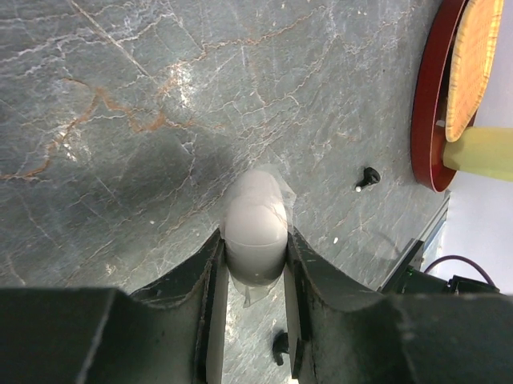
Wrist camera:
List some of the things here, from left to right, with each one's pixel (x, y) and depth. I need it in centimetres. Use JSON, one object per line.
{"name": "small black plastic part", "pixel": [280, 342], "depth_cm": 25.6}
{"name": "small black plastic part", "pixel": [371, 177], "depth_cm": 31.1}
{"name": "red round tray", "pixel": [428, 139], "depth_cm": 37.9}
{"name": "yellow plastic cup", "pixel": [486, 151], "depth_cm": 48.1}

